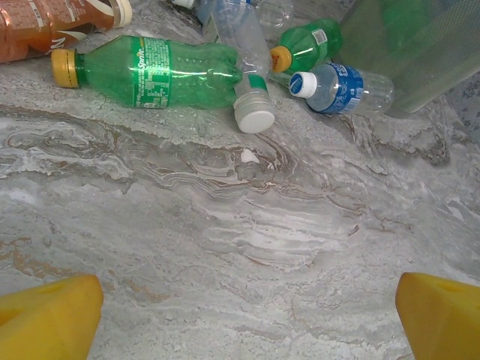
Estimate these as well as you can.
From the camera's view, which way, right or left, would the brown bottle seen at (35, 26) need to slide to meet the gripper? Answer: right
Suppose two copies of the small green bottle seen at (147, 73) slid sideways at the same speed in opposite directions. Which way, left or right, is the one that exits the photo first going? Answer: left
If the gripper must move toward the brown bottle seen at (35, 26), should it shift left or right in the camera image? Answer: left
